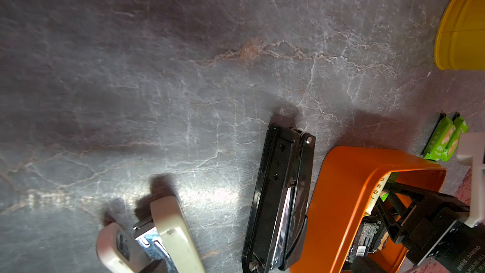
Is the green packet at column 450, row 148 to your left, gripper-wise?
No
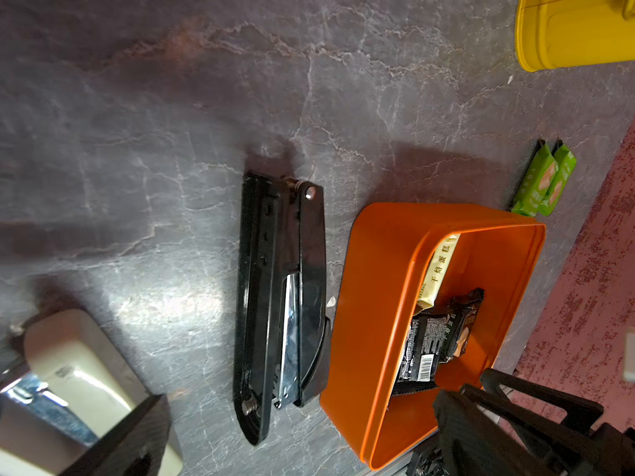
Is the long black metal stapler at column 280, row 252 to your left, gripper-wise?
Yes
